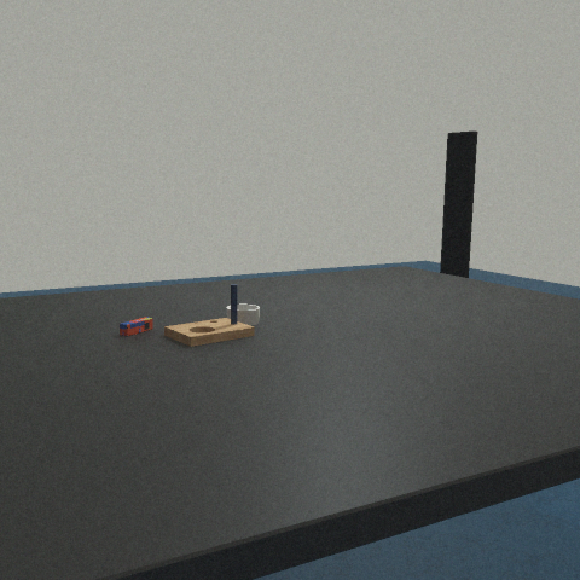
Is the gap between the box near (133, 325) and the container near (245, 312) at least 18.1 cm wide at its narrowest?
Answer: no
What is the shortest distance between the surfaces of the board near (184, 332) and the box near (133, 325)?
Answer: 3.7 cm
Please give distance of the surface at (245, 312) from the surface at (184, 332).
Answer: 12.3 cm
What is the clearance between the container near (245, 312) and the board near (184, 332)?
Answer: 0.9 cm
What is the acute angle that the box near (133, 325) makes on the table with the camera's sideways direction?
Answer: 60 degrees
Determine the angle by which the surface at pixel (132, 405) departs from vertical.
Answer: 90 degrees
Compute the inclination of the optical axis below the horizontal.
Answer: 10 degrees
